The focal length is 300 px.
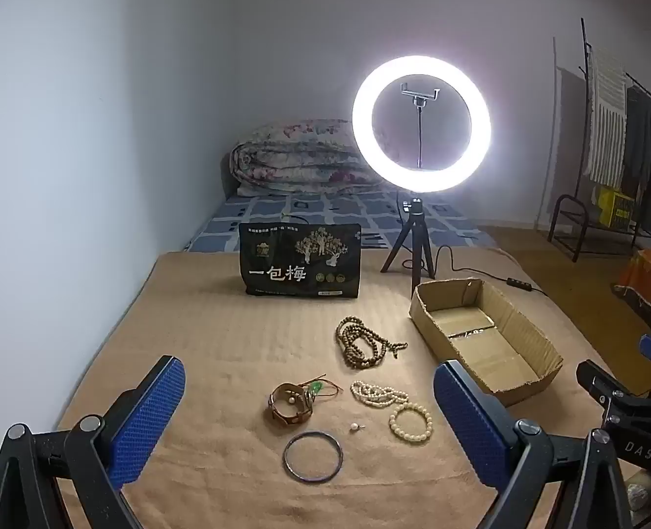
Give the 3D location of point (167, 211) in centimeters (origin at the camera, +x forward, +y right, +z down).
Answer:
(73.9, -42.9, -14.9)

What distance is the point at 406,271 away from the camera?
2.274 feet

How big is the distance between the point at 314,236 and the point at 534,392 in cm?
46.4

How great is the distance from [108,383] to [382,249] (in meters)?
0.688

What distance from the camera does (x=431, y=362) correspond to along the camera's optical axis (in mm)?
436

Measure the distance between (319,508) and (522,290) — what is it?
2.106 feet

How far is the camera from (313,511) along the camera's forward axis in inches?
9.41

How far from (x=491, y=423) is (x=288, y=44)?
1.789 meters

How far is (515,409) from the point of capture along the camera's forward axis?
337 mm

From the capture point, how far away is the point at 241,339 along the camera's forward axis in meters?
0.479

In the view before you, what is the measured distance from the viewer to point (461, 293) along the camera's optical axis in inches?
21.46

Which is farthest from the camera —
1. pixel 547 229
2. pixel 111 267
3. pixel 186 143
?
pixel 547 229

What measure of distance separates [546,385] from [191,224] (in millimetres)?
1012

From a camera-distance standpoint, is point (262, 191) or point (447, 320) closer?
point (447, 320)

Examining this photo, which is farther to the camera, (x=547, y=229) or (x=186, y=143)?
(x=547, y=229)

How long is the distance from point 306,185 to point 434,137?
0.939m

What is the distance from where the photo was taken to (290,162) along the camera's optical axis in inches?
48.39

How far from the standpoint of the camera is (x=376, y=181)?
4.328ft

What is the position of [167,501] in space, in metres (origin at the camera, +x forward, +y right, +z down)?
(0.223, -0.172, 0.264)

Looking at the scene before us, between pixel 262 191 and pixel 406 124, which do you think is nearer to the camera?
pixel 262 191

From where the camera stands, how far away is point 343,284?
1.901 ft

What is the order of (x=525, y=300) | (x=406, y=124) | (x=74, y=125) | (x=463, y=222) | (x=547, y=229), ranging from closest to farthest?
(x=74, y=125)
(x=525, y=300)
(x=463, y=222)
(x=406, y=124)
(x=547, y=229)

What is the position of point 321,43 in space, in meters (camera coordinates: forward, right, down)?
(1.334, -0.002, -1.211)
